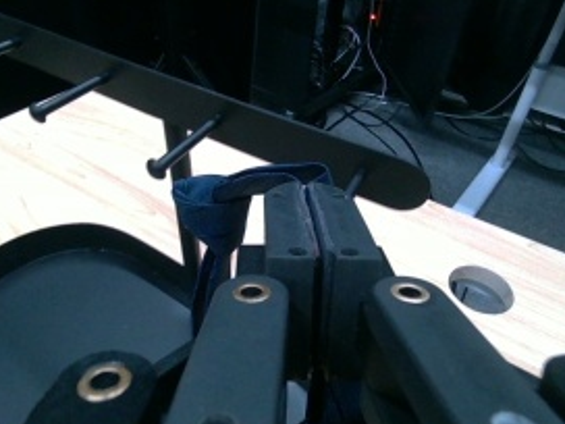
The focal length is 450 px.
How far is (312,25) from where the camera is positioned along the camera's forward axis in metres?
1.466

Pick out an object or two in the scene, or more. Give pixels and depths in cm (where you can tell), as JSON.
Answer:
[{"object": "rack", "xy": [200, 113], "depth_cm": 19.7}, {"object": "dark blue strap", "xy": [214, 215]}]

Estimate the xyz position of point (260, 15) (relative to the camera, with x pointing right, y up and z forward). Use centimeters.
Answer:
(-6.2, 55.7, 126.7)

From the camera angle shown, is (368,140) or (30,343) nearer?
(30,343)

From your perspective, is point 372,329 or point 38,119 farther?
point 38,119

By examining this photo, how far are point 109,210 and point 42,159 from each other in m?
0.123

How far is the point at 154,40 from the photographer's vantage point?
1444 mm

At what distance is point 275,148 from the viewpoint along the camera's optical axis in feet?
0.613

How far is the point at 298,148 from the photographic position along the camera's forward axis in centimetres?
18.1

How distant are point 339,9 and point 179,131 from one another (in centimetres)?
164.1

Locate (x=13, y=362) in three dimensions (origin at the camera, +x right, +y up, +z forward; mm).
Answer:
(-181, -101, 297)

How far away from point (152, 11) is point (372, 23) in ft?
2.888

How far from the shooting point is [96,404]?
0.172ft

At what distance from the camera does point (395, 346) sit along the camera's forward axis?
0.062m

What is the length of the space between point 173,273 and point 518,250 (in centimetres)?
29.6

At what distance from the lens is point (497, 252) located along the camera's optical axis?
0.400 metres

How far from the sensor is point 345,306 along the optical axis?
81mm

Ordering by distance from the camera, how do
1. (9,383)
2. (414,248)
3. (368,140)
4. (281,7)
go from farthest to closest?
(368,140) → (281,7) → (414,248) → (9,383)
